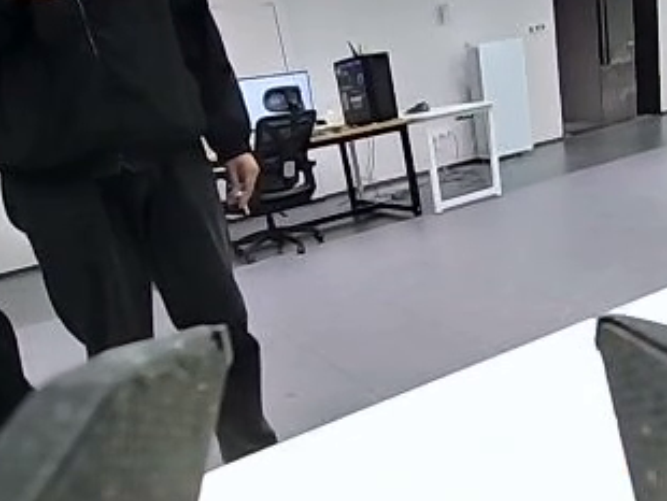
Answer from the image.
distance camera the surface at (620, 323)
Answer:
~88 mm
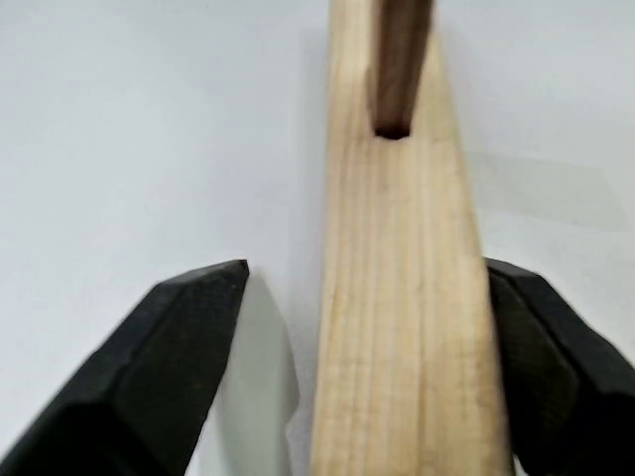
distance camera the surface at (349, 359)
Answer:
~67 mm
